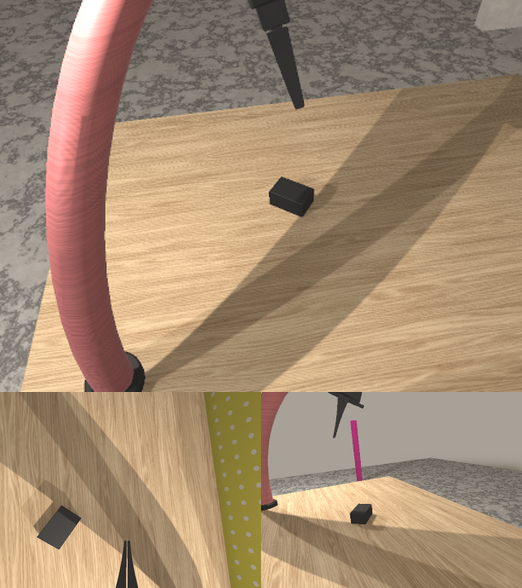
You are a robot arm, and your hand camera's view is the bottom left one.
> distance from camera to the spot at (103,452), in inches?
Roughly 18.0 inches
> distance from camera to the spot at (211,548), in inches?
Roughly 23.1 inches
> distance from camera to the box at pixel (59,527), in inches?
Roughly 13.9 inches
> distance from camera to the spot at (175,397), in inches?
Roughly 23.4 inches
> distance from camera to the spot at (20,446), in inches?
Roughly 14.8 inches
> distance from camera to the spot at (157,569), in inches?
Roughly 19.2 inches
